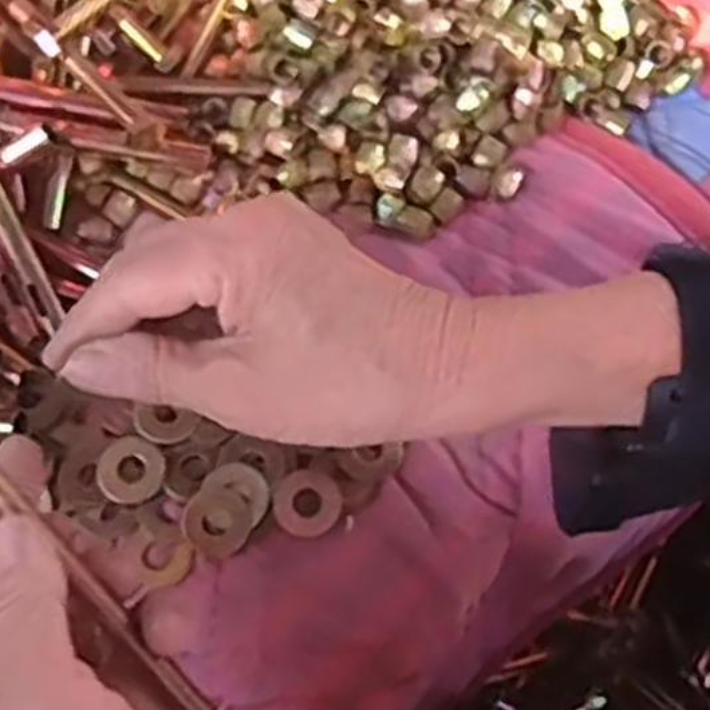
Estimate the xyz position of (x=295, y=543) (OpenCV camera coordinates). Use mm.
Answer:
(-21, 68, 375)

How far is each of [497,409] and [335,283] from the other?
0.060 m

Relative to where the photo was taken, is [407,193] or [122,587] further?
[407,193]

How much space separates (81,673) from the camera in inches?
9.99

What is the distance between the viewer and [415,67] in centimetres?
42.8

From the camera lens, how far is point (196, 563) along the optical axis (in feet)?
1.231

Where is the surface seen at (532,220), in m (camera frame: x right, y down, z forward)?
(0.072, -0.054, 0.417)

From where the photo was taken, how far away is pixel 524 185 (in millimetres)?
422

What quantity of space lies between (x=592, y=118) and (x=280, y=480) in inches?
8.10

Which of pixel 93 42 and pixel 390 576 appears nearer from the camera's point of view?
pixel 390 576

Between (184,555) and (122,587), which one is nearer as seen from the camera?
(122,587)

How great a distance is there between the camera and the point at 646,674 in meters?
0.728

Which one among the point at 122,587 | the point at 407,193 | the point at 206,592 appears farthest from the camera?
the point at 407,193

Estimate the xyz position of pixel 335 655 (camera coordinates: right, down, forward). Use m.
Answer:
(-0.007, 0.105, 0.364)

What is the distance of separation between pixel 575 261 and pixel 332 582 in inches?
6.17

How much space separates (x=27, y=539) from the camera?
0.279m

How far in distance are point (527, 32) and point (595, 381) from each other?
19.2cm

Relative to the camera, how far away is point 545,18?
440 mm

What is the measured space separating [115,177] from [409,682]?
0.773 ft

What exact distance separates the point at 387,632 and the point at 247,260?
0.500 feet

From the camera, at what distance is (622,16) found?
17.72 inches

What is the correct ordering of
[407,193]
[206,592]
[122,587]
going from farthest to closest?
[407,193], [206,592], [122,587]

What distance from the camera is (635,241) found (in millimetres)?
413
